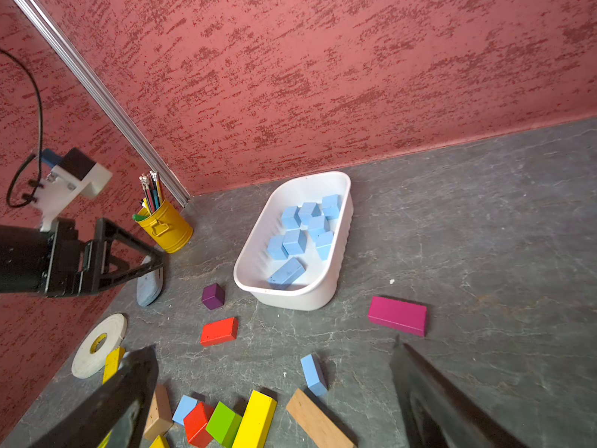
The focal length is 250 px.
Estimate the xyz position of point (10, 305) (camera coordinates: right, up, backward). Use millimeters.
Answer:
(-637, -169, -489)

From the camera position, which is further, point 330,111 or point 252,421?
point 330,111

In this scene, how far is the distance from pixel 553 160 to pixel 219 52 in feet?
1.925

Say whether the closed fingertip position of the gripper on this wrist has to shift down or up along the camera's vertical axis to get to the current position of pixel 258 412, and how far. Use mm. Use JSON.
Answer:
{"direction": "down", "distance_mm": 155}

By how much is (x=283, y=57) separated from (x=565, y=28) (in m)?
0.404

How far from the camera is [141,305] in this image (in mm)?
516

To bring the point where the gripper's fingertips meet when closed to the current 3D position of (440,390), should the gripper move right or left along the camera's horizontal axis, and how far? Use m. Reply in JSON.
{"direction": "right", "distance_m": 0.050}

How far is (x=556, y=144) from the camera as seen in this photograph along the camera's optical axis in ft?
1.341

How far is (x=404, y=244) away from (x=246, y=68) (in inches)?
17.27

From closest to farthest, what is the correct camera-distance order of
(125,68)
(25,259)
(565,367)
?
1. (25,259)
2. (565,367)
3. (125,68)

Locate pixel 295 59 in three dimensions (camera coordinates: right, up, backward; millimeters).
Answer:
(-8, 293, -475)

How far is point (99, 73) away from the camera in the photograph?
62.2 centimetres

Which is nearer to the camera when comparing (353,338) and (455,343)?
(455,343)

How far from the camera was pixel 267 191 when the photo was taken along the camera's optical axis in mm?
661

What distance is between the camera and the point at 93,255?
20.6cm

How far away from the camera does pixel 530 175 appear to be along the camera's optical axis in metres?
0.390

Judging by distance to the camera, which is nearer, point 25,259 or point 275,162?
point 25,259

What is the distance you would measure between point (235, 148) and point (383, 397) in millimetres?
597

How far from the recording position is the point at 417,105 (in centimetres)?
48.3

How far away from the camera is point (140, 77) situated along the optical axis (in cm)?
59.7

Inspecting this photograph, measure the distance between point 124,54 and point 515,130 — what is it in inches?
32.85

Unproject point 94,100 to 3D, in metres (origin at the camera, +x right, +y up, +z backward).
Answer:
(-0.584, 0.329, -0.651)

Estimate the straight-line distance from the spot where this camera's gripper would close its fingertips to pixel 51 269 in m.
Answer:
0.225

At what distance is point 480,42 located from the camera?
1.315ft

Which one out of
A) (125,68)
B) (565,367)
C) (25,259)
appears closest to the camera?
(25,259)

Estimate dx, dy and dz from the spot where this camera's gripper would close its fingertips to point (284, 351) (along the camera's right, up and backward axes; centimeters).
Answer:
(-1.1, -11.4, -25.1)

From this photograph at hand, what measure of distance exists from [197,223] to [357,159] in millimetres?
460
